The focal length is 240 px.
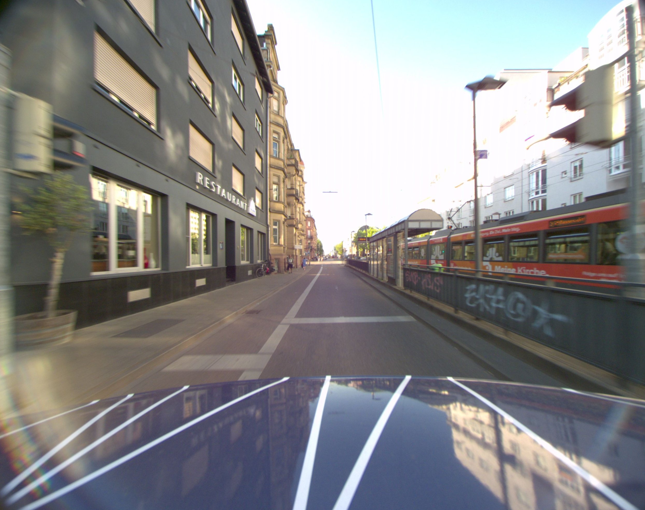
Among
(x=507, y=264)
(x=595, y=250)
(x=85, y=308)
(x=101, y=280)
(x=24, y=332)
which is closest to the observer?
(x=24, y=332)

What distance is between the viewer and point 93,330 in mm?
5034

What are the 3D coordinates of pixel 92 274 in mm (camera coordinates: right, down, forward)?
(-5245, 440, 5543)

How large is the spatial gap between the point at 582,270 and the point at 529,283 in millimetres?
2129

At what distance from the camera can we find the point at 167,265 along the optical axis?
7.40m

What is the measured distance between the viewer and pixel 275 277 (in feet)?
60.2

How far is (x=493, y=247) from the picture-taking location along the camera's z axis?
11609 millimetres

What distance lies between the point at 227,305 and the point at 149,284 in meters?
2.28

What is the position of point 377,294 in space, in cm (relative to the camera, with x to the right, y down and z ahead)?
(236, 169, 1010)

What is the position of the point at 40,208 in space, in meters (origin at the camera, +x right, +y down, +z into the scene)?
(-4.52, -0.73, 3.92)

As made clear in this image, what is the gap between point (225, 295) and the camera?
994 centimetres

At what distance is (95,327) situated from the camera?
5.08 metres

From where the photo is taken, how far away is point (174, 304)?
772cm

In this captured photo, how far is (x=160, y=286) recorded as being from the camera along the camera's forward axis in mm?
7017

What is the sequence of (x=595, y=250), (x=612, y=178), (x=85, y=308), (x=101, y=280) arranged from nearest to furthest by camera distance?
(x=85, y=308)
(x=101, y=280)
(x=595, y=250)
(x=612, y=178)

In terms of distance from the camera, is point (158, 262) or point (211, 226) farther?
point (211, 226)

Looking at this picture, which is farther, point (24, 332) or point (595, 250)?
point (595, 250)

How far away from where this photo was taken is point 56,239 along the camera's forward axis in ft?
14.5

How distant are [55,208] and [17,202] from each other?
48 cm

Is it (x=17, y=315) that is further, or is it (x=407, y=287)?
(x=407, y=287)

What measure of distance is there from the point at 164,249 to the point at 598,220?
13.1 meters

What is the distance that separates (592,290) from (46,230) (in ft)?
43.8

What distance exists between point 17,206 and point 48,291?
1524 mm
